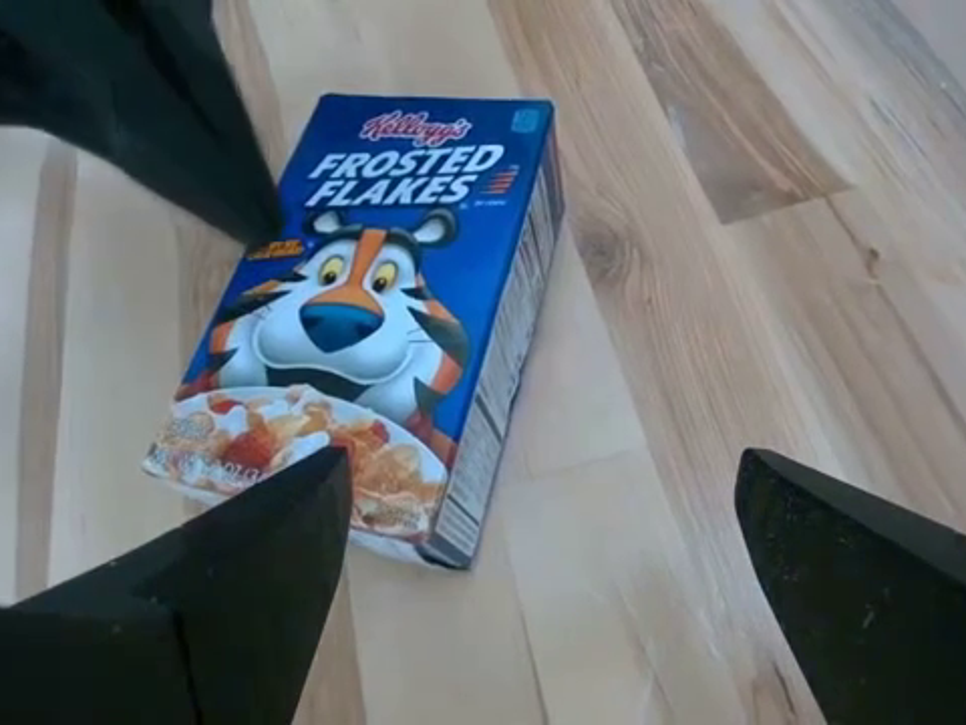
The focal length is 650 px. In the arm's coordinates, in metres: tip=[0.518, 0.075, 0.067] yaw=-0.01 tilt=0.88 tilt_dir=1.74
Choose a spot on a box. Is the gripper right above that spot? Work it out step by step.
Box: at (361, 355)
Spot straight below the gripper: (585, 559)
Gap right in the picture: about -0.043 m
Gap up in the picture: about 0.036 m
Picture right, in the arm's axes = (cos(yaw), sin(yaw)) = (cos(-0.01), sin(-0.01)) = (1.000, -0.010)
Picture up, in the arm's axes = (-sin(yaw), cos(yaw)) = (0.010, 1.000)
Move = gap right * picture right + gap up * picture up = -0.043 * (1.000, -0.010) + 0.036 * (0.010, 1.000) = (-0.043, 0.036) m
Goal = tip + move = (0.518, 0.075) + (-0.043, 0.036) = (0.475, 0.111) m
Distance to move = sqrt((-0.043)^2 + 0.036^2) = 0.056 m
Lined up (within 0.02 m)? 0.056 >= 0.02, so no
